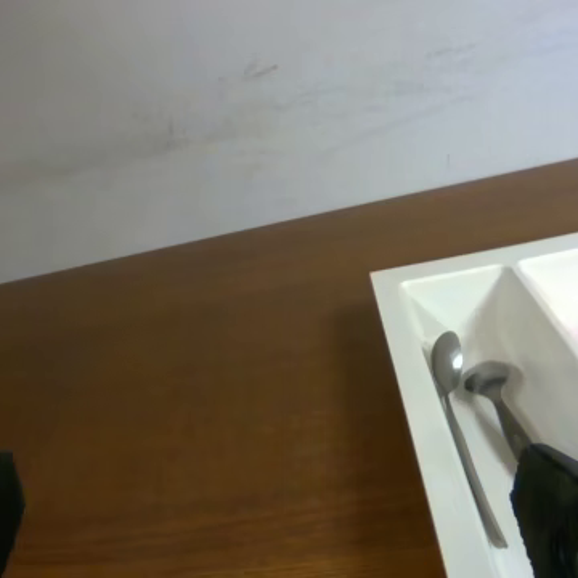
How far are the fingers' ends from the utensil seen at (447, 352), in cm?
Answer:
25.7 cm
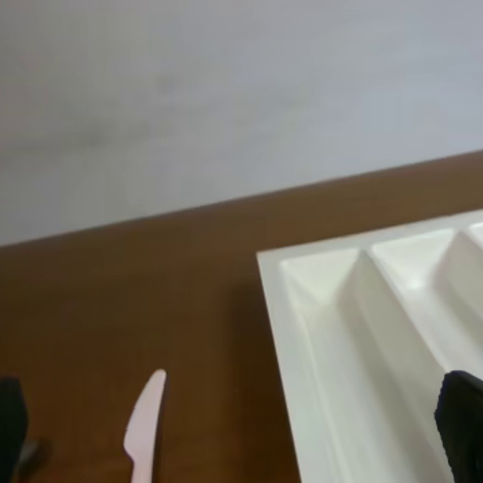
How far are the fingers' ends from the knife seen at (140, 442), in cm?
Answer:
23.8 cm
